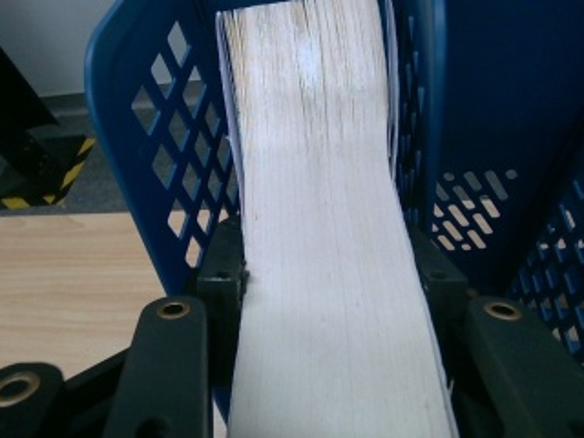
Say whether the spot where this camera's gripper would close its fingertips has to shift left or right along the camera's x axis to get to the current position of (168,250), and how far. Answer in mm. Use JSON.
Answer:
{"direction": "left", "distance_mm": 45}

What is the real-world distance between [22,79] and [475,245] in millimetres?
1542

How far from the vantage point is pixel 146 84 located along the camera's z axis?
0.12 m

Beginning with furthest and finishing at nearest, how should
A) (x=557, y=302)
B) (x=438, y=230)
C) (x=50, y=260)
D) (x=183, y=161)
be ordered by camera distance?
(x=50, y=260), (x=438, y=230), (x=557, y=302), (x=183, y=161)

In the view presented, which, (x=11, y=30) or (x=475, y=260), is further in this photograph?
(x=11, y=30)

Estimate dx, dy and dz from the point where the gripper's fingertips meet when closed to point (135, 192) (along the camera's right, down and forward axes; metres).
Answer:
(-0.051, -0.014, 0.003)

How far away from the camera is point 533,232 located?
23.9cm

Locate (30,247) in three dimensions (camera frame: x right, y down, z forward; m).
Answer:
(-0.296, 0.032, 0.436)

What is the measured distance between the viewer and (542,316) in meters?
0.23

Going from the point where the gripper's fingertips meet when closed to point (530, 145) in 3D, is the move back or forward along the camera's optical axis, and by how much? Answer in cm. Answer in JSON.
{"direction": "forward", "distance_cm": 9.0}

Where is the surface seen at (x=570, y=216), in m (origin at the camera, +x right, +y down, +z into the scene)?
(0.139, -0.001, 0.201)

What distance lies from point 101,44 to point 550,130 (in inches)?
7.74

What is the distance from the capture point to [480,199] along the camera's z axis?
0.795 ft

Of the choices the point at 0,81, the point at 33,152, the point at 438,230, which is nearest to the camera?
the point at 438,230

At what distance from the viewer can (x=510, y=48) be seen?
0.16 m

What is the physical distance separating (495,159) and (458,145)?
0.02 metres

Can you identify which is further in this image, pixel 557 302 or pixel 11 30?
pixel 11 30

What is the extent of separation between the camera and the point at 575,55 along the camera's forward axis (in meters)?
0.16

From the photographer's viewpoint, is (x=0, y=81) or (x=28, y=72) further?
(x=28, y=72)

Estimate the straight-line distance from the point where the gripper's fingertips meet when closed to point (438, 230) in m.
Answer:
0.18

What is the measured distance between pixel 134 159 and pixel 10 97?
1512 millimetres

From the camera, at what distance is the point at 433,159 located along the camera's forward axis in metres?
0.09

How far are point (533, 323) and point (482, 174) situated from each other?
174 mm

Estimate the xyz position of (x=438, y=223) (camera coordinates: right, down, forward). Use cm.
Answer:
(9.7, 0.3, 26.4)

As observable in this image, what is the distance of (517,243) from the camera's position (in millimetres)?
261

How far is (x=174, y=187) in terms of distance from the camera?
0.14 metres

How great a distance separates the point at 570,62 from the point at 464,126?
4.7cm
